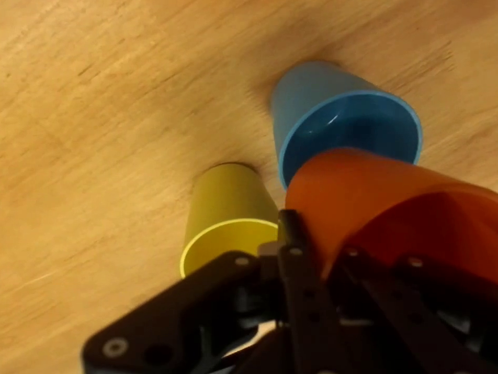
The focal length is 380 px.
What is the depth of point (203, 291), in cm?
10.5
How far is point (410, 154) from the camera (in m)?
0.20
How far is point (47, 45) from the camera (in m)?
0.24
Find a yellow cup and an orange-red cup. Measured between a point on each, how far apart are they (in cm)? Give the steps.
Yellow cup: at (233, 215), depth: about 22.5 cm
Orange-red cup: at (375, 203), depth: about 12.9 cm
Gap across the image: about 4.8 cm
Depth gap = 22.5 - 12.9 = 9.6 cm
Distance = sqrt(gap across the image^2 + depth gap^2) = sqrt(4.8^2 + 9.6^2) = 10.7 cm
